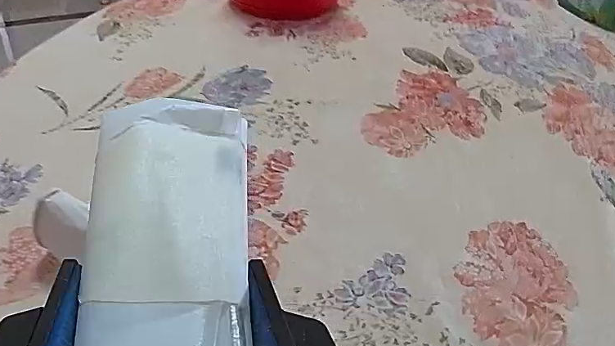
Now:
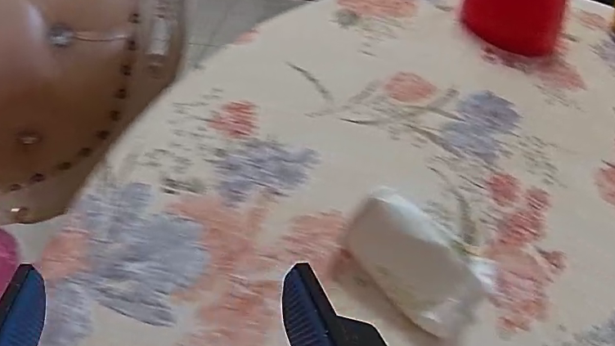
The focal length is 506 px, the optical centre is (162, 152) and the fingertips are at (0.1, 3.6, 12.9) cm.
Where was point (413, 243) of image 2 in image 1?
[68, 233]
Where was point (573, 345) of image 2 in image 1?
[314, 306]
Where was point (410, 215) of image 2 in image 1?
[69, 209]
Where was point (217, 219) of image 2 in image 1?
out of view
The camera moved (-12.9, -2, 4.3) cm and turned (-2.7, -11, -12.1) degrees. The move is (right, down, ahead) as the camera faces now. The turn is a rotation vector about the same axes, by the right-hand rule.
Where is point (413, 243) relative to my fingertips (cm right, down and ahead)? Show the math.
Match in image 1: (68, 233)
Lens distortion: too large to triangulate
Depth by eye ≈ 23.1 cm
Right of the camera ≈ 12.7 cm
Down from the camera ≈ 4.6 cm
From the fingertips = (right, down, depth) − fingertips = (12.7, 4.6, 23.1) − (0.1, 3.6, 12.9) = (12.6, 1.0, 10.2) cm
Between the fingers? no
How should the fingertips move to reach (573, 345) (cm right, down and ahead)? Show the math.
Match in image 1: (314, 306)
Lens distortion: too large to triangulate
Depth by eye ≈ 20.7 cm
Right of the camera ≈ 24.3 cm
Down from the camera ≈ 11.4 cm
From the fingertips = (right, down, depth) − fingertips = (24.3, 11.4, 20.7) − (0.1, 3.6, 12.9) = (24.2, 7.8, 7.8) cm
Between the fingers? no
